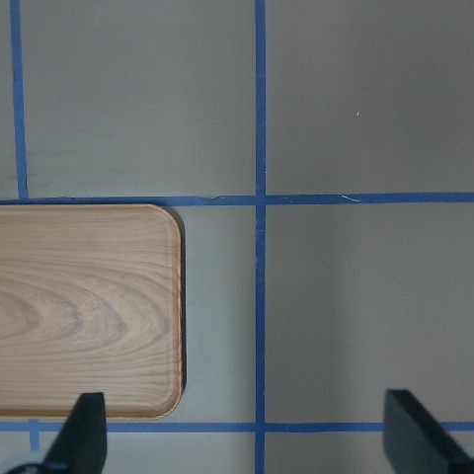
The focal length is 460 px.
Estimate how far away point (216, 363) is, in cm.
48.2
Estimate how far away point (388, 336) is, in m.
0.475
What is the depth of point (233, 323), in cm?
47.8
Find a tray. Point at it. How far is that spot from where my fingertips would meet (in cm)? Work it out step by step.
Where the fingertips would meet: at (241, 403), depth ≈ 16.0 cm
Tray: at (24, 308), depth ≈ 48.2 cm
Forward = object depth - fingertip depth = 48.2 - 16.0 = 32.2 cm
Right of the fingertips ≈ -20.4 cm
Down from the fingertips ≈ 1.6 cm
Total distance = √(forward² + right² + down²) = √(32.2² + (-20.4)² + 1.6²) = 38.2 cm
